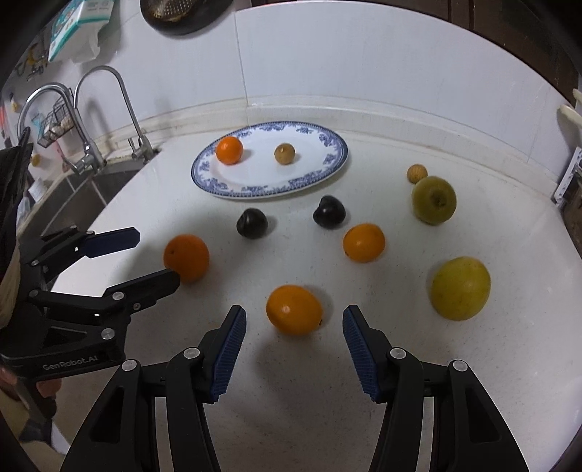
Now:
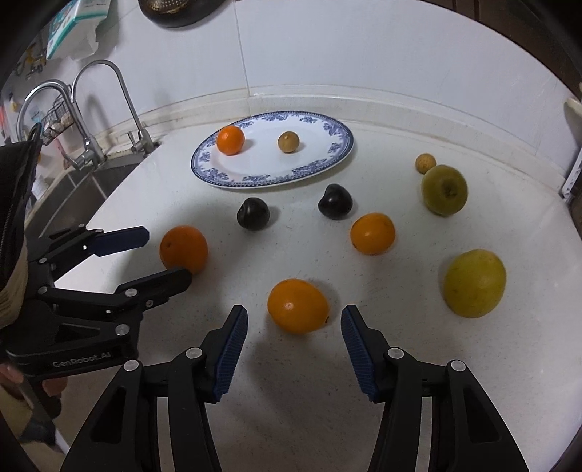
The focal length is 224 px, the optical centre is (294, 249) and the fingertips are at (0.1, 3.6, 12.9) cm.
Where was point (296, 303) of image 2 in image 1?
[293, 307]
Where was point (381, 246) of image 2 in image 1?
[372, 254]
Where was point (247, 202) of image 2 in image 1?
[246, 212]
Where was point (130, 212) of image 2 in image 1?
[131, 218]
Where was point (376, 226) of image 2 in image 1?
[367, 235]
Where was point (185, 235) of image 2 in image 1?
[188, 243]
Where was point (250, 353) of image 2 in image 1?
[249, 354]
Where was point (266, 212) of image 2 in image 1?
[264, 222]
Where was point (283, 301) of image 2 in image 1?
[280, 305]
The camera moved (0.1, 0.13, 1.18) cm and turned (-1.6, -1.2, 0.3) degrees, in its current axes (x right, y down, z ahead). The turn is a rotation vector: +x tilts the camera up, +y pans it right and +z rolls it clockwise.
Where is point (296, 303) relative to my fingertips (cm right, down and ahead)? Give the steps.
Match in image 1: (293, 307)
Lens distortion: small
With the camera's turn undone = (293, 307) rotated by (1.6, 1.2, -0.3) degrees = (298, 300)
Shift in y = 300 − 303 = -3 px, too small to triangulate
Depth by eye ≈ 12.1 cm
Right of the camera = (x − centre x) × depth ÷ focal length = (296 − 294) × 12.1 ÷ 224 = 0.1 cm
Down from the camera = (y − centre y) × depth ÷ focal length = (303 − 249) × 12.1 ÷ 224 = 2.9 cm
From the fingertips = (right, down, depth) − fingertips = (0.1, 2.9, 12.1) − (0.1, 3.6, 12.9) = (0.0, -0.7, -0.8) cm
Between the fingers? yes
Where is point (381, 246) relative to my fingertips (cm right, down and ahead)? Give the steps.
Match in image 1: (372, 254)
Lens distortion: small
With the camera's turn undone = (372, 254) rotated by (1.6, 1.2, -0.3) degrees = (377, 247)
Shift in x = 377 − 381 = -4 px, too small to triangulate
Depth by eye ≈ 15.2 cm
Right of the camera ≈ 6.2 cm
Down from the camera ≈ -0.2 cm
From the fingertips = (right, down, depth) − fingertips = (6.2, -0.2, 15.2) − (0.1, 3.6, 12.9) = (6.1, -3.8, 2.3) cm
Between the fingers? no
